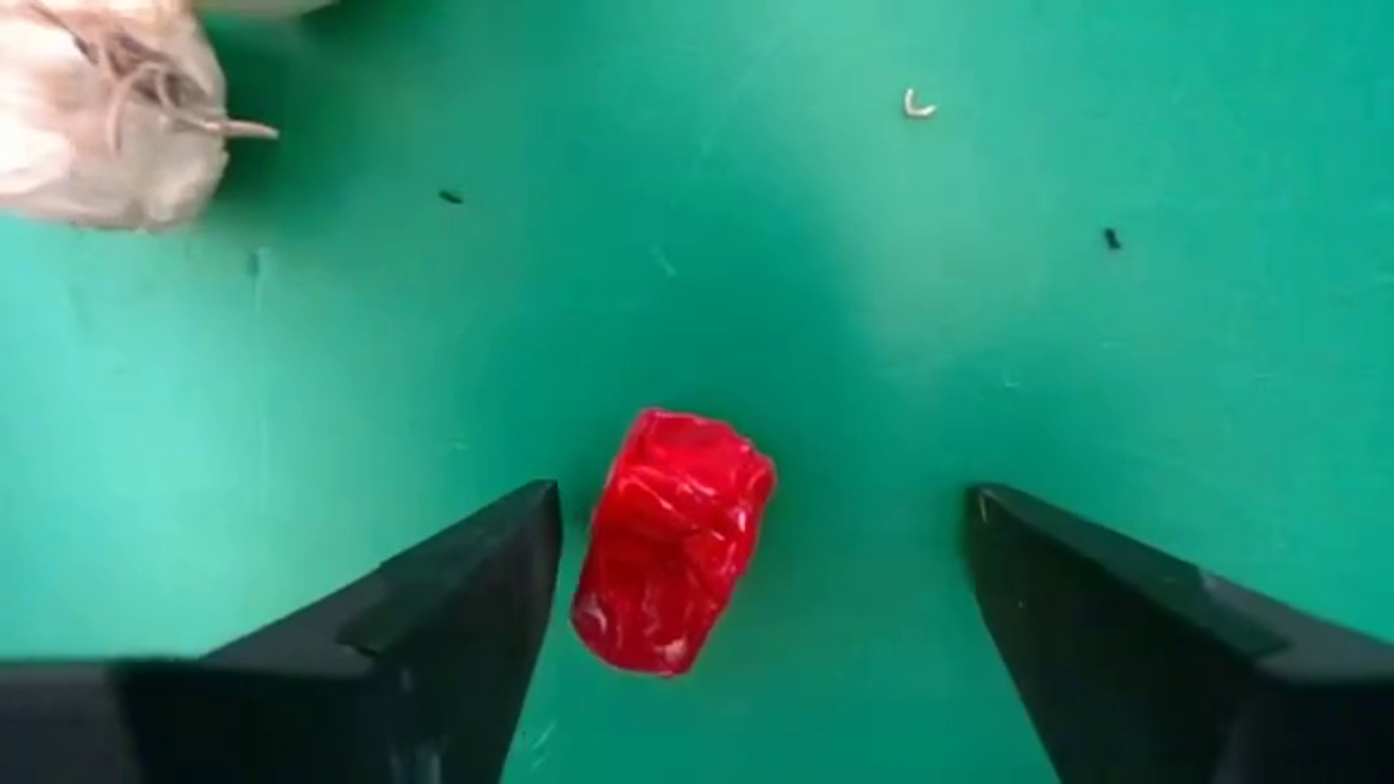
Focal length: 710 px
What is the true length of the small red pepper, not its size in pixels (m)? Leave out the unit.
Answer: 0.036
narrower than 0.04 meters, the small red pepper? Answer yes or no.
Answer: Yes
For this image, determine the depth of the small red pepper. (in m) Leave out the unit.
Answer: 0.091
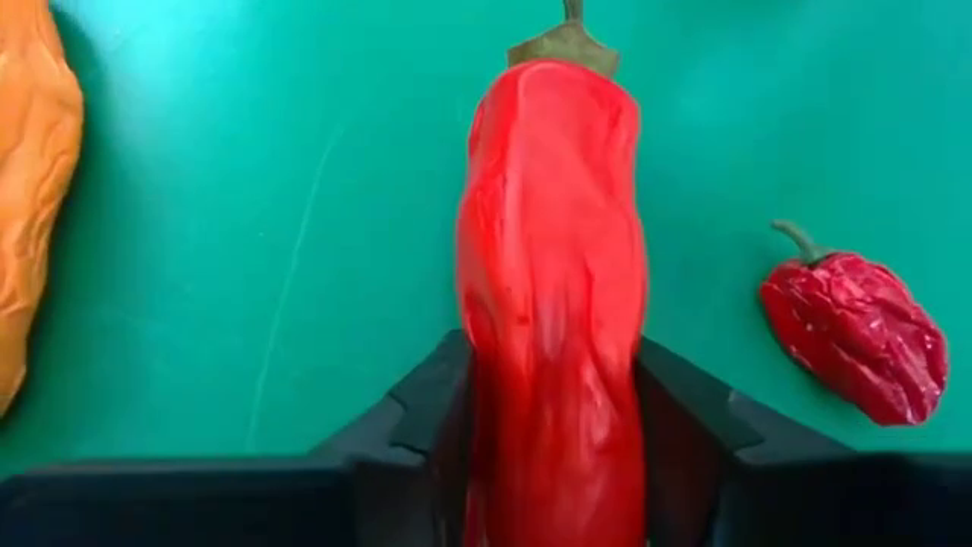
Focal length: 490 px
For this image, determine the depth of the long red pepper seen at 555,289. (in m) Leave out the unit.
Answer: 0.088
